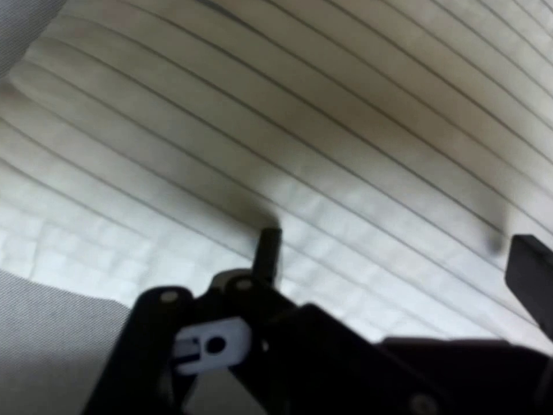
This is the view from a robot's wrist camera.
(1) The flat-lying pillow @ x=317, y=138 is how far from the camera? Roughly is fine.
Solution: 0.16 meters.
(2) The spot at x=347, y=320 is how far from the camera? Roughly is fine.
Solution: 0.17 meters.
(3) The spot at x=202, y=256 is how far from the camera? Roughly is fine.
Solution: 0.16 meters.
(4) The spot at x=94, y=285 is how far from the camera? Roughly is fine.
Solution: 0.17 meters.
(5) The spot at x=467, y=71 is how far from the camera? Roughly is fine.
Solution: 0.17 meters.
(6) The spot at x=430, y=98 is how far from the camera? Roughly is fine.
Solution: 0.16 meters.
